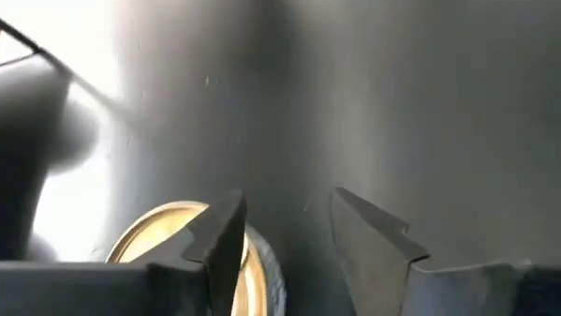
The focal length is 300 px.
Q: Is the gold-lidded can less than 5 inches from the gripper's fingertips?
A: yes
